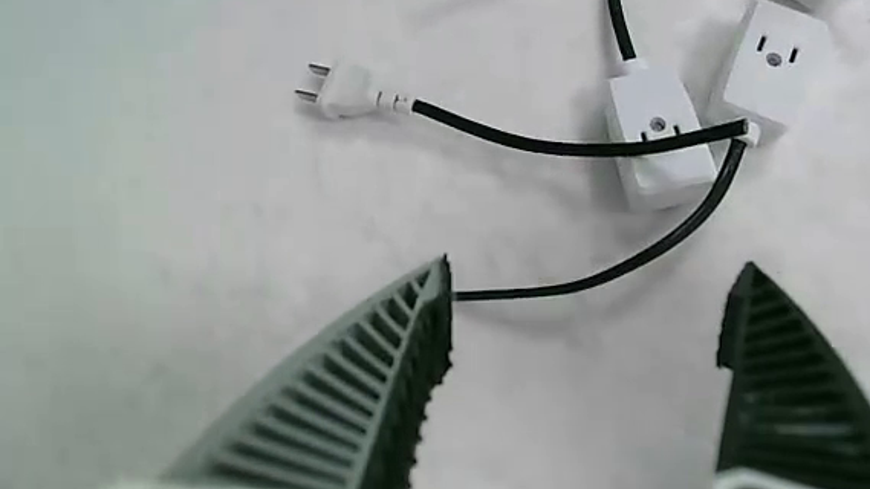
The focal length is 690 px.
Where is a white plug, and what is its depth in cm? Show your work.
Location: (775, 58)
Endpoints: (731, 54), (807, 89)
Span in the image = sqrt((807 - 731)**2 + (89 - 54)**2) = 84 px
Actual span ~ 2.7 cm
Distance = focal length * actual span / span in the image = 690 * 2.7 / 84 = 22.2 cm
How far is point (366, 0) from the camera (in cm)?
26.2
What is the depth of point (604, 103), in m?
0.242
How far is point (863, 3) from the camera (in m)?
0.247
